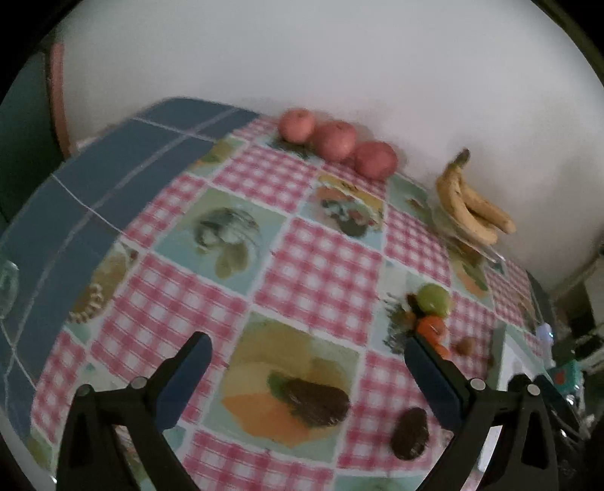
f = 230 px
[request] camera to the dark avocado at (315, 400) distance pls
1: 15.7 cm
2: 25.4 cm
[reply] 1
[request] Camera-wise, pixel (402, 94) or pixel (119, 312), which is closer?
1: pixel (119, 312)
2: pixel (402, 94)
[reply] 1
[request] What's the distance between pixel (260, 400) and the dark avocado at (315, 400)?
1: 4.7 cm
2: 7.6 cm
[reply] 1
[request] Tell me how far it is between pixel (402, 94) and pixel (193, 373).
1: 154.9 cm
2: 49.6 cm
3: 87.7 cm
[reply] 2
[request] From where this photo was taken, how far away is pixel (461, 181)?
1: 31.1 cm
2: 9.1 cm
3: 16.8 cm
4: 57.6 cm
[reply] 1
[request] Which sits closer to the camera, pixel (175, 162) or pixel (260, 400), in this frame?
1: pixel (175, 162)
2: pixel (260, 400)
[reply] 2
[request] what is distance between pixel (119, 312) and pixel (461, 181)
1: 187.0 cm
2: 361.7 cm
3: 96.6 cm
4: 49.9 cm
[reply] 4
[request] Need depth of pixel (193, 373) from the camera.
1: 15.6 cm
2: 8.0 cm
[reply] 2
